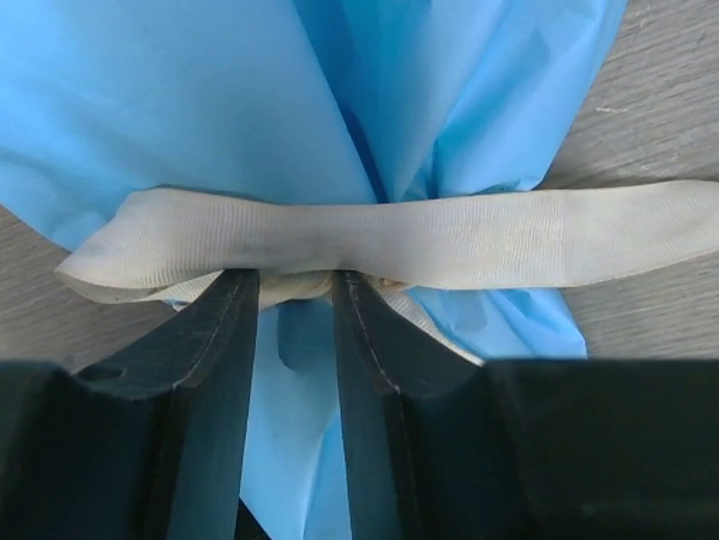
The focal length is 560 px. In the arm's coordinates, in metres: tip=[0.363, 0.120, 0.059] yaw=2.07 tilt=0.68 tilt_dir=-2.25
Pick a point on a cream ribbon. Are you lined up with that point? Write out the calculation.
Cream ribbon: at (170, 241)
Spot straight below the gripper: (292, 279)
Offset right in the picture ≈ -0.025 m
Offset up in the picture ≈ 0.014 m
Picture right, in the arm's axes = (cos(yaw), sin(yaw)) = (cos(2.07), sin(2.07)) = (-0.479, 0.878)
Picture up, in the arm's axes = (-sin(yaw), cos(yaw)) = (-0.878, -0.479)
Move = offset right × picture right + offset up × picture up = -0.025 × (-0.479, 0.878) + 0.014 × (-0.878, -0.479) = (0.000, -0.029) m
New position = tip + move = (0.363, 0.120) + (0.000, -0.029) = (0.363, 0.091) m
Length of the move = √(0.000² + (-0.029)²) = 0.029 m
Lined up (within 0.02 m)? 0.029 ≥ 0.02, so no
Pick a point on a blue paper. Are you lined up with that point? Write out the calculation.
Blue paper: at (98, 37)
Spot straight below the gripper: (292, 279)
Offset right in the picture ≈ -0.033 m
Offset up in the picture ≈ 0.061 m
Picture right, in the arm's axes = (cos(yaw), sin(yaw)) = (cos(2.07), sin(2.07)) = (-0.479, 0.878)
Picture up, in the arm's axes = (-sin(yaw), cos(yaw)) = (-0.878, -0.479)
Move = offset right × picture right + offset up × picture up = -0.033 × (-0.479, 0.878) + 0.061 × (-0.878, -0.479) = (-0.038, -0.058) m
New position = tip + move = (0.363, 0.120) + (-0.038, -0.058) = (0.325, 0.062) m
Length of the move = √((-0.038)² + (-0.058)²) = 0.069 m
Lined up (within 0.02 m)? 0.069 ≥ 0.02, so no
